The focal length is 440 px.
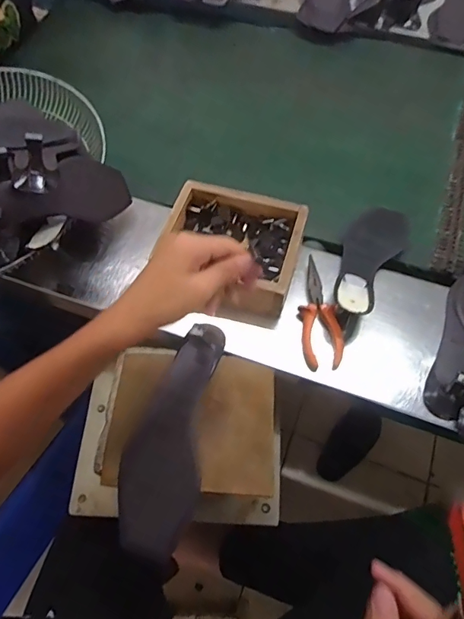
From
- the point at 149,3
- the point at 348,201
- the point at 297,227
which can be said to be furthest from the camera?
the point at 149,3

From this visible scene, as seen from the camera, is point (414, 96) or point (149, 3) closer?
point (414, 96)

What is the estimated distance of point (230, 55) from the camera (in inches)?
37.20

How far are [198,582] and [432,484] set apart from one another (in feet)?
2.335

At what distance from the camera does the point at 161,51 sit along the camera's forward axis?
38.41 inches

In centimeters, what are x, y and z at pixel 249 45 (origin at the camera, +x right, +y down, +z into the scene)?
(3.6, -56.0, 93.4)

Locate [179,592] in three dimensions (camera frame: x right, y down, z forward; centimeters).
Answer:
(-13.2, 71.8, 112.1)

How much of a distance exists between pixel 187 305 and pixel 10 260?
267 millimetres

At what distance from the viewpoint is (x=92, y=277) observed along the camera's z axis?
62.5 cm

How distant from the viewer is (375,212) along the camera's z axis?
2.216ft

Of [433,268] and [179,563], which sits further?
[179,563]

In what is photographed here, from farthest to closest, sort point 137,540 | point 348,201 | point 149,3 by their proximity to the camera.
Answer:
point 149,3
point 348,201
point 137,540

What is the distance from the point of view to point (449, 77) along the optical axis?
0.824 m

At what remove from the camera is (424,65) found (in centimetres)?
81.6

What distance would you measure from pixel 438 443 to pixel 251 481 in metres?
1.030

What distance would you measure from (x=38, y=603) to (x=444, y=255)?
2.460 feet

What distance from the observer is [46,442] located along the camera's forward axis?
1010 mm

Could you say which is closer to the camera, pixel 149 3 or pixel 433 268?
pixel 433 268

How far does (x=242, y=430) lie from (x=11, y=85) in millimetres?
702

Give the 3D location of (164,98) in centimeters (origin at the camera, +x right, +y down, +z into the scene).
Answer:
(-14.2, -44.5, 93.0)

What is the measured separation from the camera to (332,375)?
56.3 centimetres

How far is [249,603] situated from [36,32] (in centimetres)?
148.0

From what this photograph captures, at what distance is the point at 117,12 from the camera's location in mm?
1022
